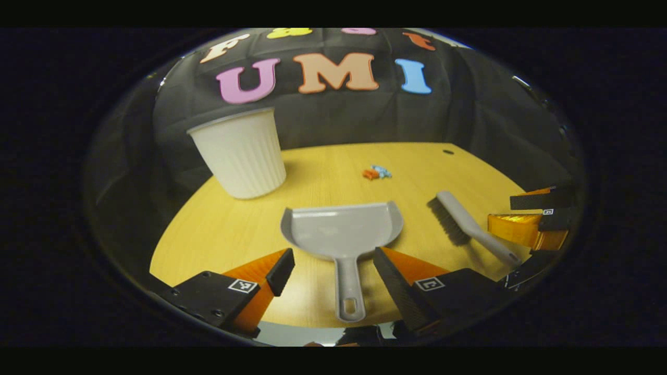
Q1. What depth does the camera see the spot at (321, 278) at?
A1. Maybe 7.0 inches.

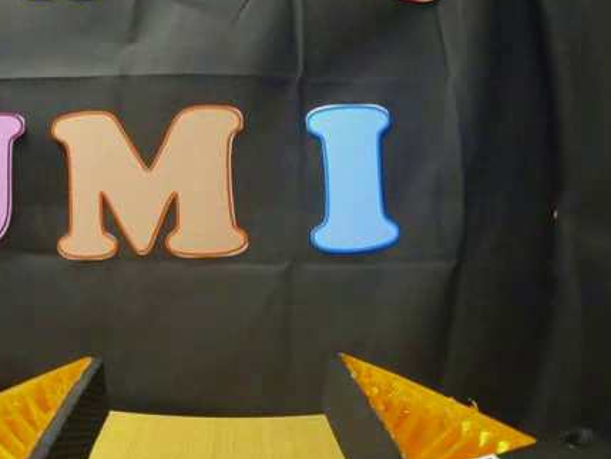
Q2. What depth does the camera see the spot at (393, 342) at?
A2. Maybe 30.3 inches.

